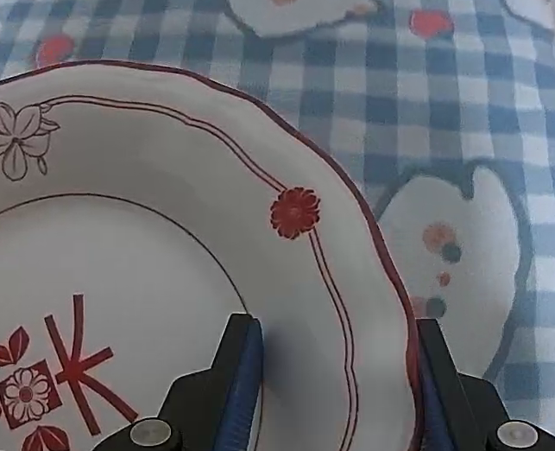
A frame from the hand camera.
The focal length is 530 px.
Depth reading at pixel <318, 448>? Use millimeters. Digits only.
109
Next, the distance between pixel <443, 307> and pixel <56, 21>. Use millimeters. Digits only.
240
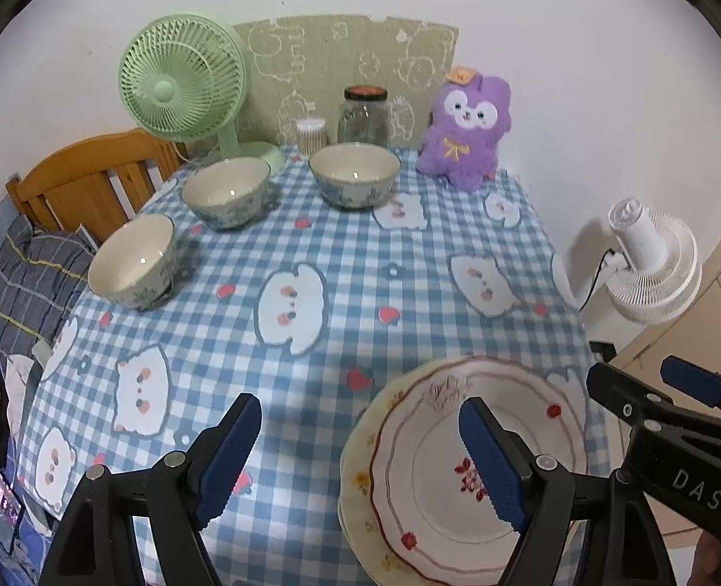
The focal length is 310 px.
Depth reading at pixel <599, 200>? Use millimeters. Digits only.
563
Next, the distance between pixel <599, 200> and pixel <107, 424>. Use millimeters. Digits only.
999
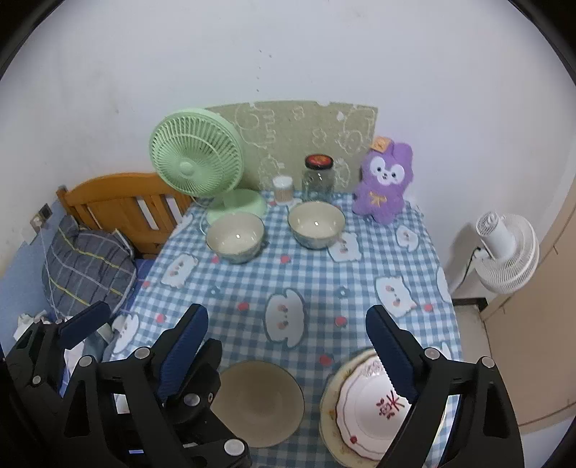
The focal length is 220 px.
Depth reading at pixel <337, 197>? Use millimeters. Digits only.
634
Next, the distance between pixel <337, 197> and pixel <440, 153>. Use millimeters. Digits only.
353
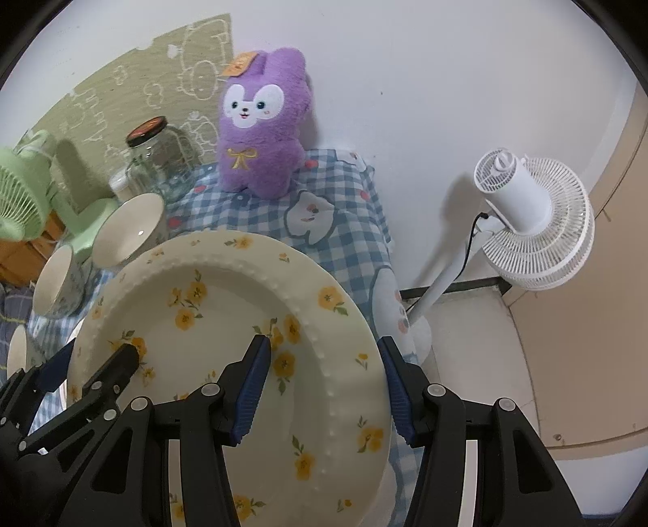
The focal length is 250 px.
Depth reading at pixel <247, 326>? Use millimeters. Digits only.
130
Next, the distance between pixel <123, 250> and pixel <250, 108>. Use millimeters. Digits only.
259
